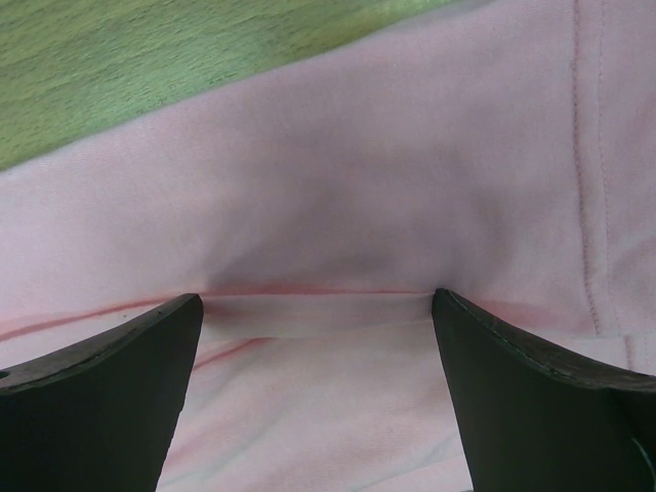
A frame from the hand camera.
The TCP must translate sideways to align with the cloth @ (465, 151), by 5.0 cm right.
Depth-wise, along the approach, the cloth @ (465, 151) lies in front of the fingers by 2.8 cm.
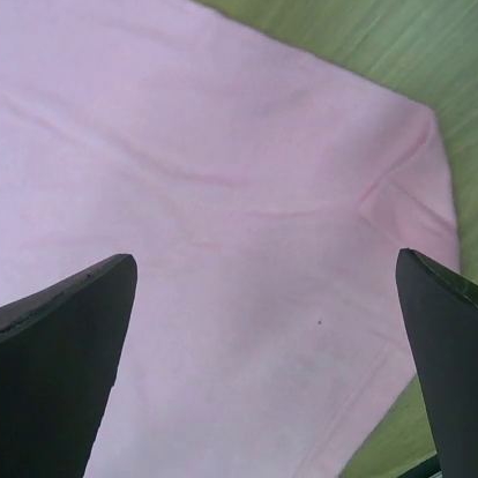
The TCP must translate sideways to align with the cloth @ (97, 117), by 10.7 cm left.
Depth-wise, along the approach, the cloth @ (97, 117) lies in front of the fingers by 14.2 cm.
